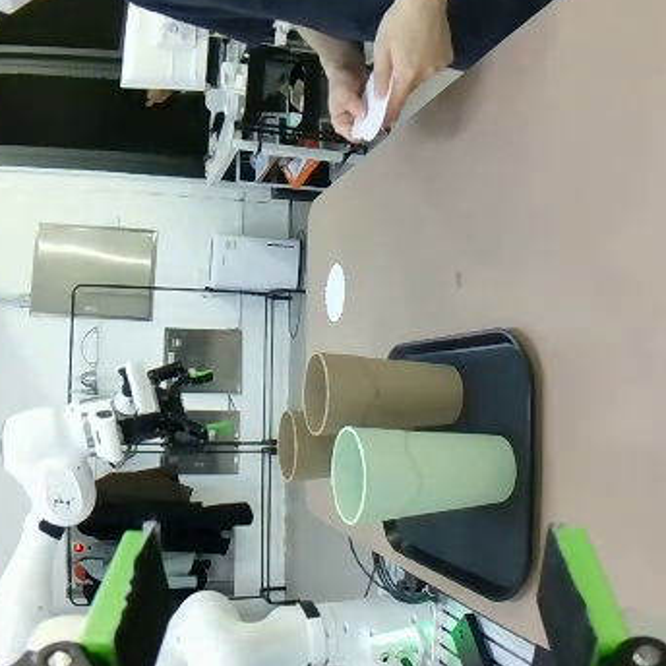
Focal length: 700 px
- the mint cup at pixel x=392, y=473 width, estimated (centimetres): 7.3
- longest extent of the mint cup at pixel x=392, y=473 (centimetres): 17.4
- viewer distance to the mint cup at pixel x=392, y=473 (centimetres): 58.2
